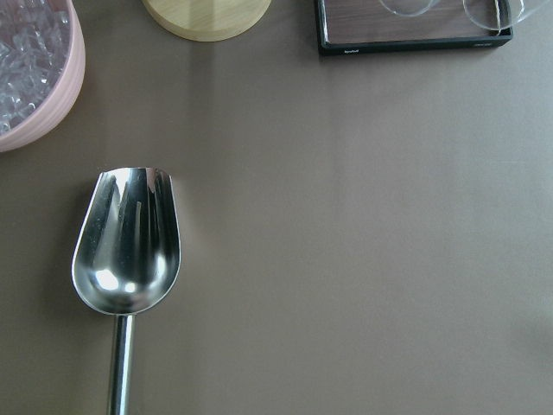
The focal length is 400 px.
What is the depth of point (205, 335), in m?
0.402
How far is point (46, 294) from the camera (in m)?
0.398
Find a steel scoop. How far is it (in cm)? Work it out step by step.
Pixel: (128, 246)
Opposite edges: (71, 272), (160, 300)
Apparent size = sqrt((160 - 71)^2 + (300 - 272)^2) = 93 px
Real size: about 8.4 cm
Distance = focal length * real size / apparent size = 400 * 8.4 / 93 = 36.1 cm
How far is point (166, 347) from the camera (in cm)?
39.8
